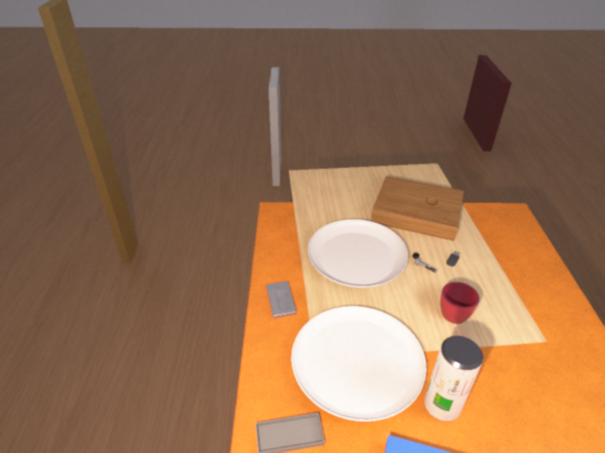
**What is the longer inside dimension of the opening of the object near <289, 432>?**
Roughly 3.4 in.

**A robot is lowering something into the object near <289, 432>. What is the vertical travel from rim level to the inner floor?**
Roughly 0.3 in.

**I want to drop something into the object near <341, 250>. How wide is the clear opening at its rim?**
Roughly 7.6 in.

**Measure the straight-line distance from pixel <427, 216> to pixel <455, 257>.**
Roughly 4.2 in.

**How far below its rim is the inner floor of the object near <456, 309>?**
Roughly 1.7 in.

